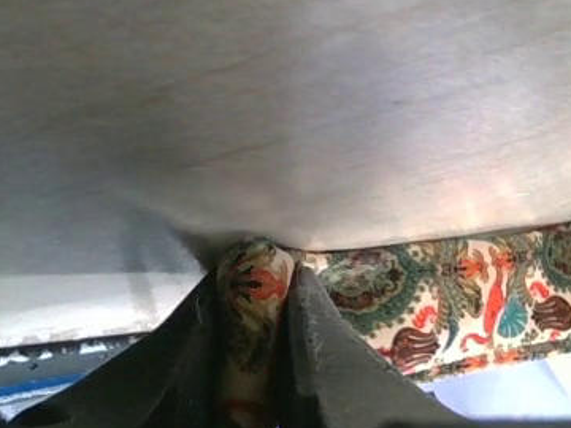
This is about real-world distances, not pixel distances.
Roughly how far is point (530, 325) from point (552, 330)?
0.44 inches

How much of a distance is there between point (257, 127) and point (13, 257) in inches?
1.76

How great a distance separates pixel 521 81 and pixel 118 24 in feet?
0.15

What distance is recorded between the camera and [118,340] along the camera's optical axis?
242 mm

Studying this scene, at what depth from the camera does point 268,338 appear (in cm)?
11.5

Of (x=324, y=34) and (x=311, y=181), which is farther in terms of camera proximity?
(x=311, y=181)

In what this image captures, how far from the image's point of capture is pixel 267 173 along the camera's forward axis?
3.26 inches

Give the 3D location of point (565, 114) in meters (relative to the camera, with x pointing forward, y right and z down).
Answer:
(0.091, 0.038, -0.014)

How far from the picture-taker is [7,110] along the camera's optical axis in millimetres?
49

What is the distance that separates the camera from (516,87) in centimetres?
7.4

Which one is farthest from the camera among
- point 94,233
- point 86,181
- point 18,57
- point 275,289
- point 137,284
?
point 137,284

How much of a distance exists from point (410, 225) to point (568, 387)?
1.842 ft

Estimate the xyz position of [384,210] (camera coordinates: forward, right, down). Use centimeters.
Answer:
(12.8, 1.9, -0.1)

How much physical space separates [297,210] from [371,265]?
0.07 meters

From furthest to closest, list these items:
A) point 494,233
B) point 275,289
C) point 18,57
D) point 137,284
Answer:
point 494,233 > point 137,284 > point 275,289 > point 18,57

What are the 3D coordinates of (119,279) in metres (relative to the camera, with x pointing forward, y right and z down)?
(0.129, -0.031, 0.012)

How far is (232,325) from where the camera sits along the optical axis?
11.4 centimetres

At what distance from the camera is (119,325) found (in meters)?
0.20

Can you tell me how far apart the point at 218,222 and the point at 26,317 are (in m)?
0.07

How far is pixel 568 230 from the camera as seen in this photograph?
0.747ft

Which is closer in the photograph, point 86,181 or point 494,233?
point 86,181

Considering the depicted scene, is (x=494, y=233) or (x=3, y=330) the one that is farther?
(x=494, y=233)

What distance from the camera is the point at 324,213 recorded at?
0.12 m
